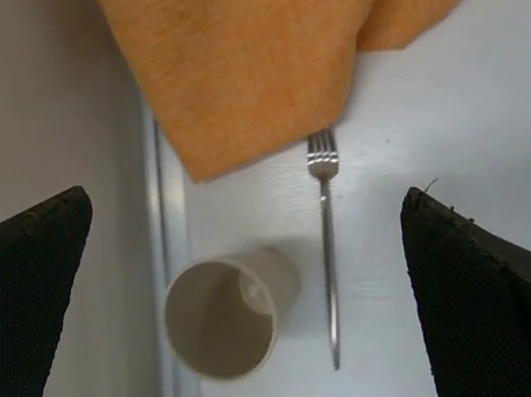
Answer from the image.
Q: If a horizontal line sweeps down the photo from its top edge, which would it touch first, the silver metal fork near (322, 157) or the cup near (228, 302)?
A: the silver metal fork
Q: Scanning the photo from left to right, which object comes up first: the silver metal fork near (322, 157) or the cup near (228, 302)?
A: the cup
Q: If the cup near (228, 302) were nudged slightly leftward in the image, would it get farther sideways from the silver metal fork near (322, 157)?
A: yes
